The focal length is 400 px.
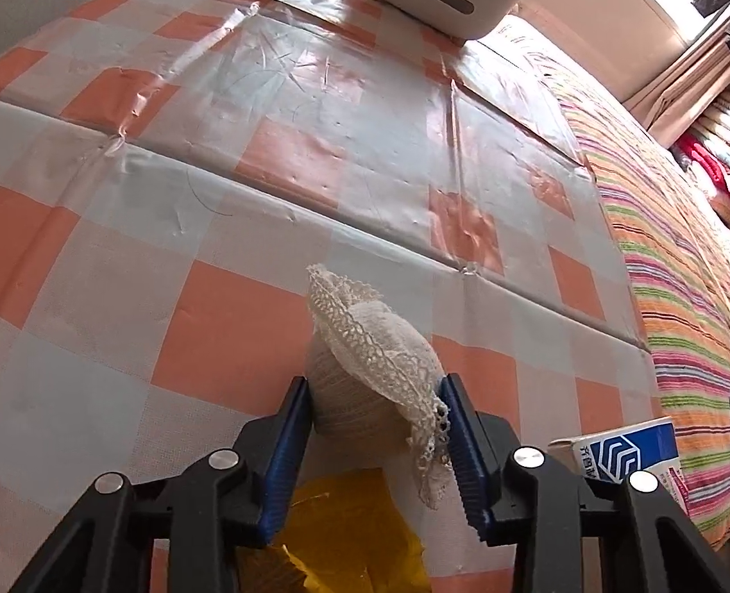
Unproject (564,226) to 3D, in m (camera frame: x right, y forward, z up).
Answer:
(0.175, 0.311, 0.061)

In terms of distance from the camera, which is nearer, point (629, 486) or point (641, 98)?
point (629, 486)

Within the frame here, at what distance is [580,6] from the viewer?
1635mm

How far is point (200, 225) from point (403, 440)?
0.12m

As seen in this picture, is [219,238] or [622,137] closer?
[219,238]

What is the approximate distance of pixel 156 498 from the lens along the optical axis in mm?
66

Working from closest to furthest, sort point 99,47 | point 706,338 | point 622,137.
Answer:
point 99,47 < point 706,338 < point 622,137

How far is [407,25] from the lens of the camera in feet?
1.33

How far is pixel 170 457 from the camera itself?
114 millimetres

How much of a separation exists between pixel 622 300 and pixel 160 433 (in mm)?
360

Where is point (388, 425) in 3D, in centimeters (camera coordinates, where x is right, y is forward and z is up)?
(0.6, 10.3, -3.5)

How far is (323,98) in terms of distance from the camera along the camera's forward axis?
0.808 feet

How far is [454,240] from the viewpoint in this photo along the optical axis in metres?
0.23

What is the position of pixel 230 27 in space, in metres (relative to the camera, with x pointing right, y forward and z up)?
(-0.109, 0.248, 0.214)

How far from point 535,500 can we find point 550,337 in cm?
18.8

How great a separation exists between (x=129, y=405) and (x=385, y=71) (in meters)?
0.32

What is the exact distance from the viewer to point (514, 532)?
0.06 m

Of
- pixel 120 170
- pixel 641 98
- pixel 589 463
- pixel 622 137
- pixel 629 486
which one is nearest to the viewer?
pixel 629 486

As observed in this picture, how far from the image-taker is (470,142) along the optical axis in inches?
11.96

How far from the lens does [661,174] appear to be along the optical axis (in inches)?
28.38

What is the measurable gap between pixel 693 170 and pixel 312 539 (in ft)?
9.12

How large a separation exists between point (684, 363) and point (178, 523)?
463 millimetres

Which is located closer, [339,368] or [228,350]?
[339,368]
